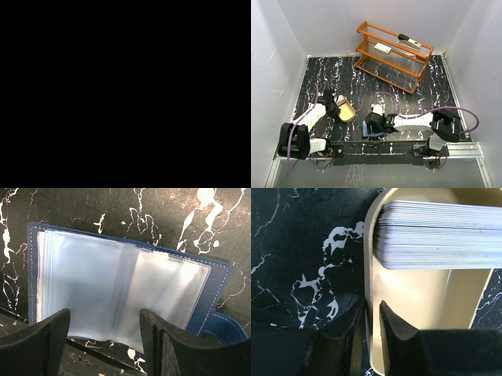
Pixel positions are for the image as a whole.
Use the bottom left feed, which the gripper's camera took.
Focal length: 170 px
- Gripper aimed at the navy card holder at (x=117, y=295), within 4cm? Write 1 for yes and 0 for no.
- 1
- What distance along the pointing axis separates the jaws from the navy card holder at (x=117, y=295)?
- roughly 0.3in
